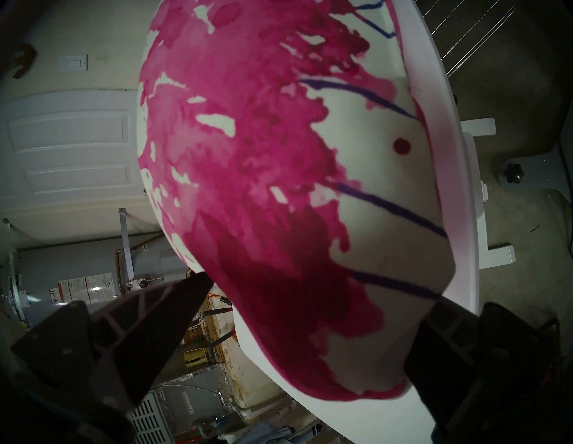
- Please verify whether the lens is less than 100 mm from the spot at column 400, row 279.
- yep
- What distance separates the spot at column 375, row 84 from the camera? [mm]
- 62 mm, roughly.
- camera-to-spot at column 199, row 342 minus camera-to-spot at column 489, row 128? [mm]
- It's 900 mm farther away.
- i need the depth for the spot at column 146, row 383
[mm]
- Close to 61 mm.
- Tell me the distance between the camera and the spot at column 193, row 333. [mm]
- Its depth is about 1507 mm.
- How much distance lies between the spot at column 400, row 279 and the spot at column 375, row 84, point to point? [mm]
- I'd say 58 mm.
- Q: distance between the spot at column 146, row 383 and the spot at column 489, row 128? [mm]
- Straight line: 980 mm.
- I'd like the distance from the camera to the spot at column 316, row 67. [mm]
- Around 65 mm.
